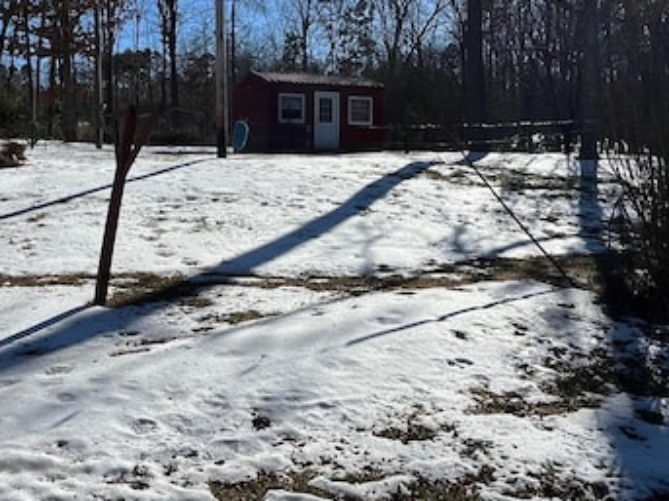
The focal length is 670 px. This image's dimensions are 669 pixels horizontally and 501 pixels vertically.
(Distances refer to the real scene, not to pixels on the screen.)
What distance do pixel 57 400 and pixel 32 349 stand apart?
83cm

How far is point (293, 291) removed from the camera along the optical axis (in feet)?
17.4

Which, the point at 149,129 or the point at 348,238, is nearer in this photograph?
the point at 149,129

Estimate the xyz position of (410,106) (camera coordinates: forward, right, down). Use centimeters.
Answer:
(3105, 340, -669)

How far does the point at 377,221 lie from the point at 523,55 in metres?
31.1

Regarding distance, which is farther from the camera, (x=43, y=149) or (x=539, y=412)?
(x=43, y=149)

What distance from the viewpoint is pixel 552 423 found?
3.41 meters

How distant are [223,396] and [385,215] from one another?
17.9ft

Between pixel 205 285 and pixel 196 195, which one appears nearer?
pixel 205 285

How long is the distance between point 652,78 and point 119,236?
503 cm

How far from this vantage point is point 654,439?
3.36 meters

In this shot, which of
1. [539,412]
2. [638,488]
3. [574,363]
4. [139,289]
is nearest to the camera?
[638,488]

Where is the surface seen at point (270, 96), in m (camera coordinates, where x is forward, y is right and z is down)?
(21.33, -2.11, -5.03)

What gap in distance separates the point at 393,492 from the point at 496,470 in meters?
0.48

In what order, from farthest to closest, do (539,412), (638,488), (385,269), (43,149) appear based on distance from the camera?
(43,149)
(385,269)
(539,412)
(638,488)

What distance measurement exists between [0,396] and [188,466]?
3.62 ft

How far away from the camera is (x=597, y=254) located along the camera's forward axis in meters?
7.03

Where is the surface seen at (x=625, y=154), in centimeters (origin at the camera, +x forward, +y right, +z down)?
(532, 213, -74)

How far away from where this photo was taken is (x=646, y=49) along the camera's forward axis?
5.05 meters

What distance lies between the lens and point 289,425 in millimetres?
3151

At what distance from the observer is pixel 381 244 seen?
23.5ft

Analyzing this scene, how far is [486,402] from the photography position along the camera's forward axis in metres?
3.57

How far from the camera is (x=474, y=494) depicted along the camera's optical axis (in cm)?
278
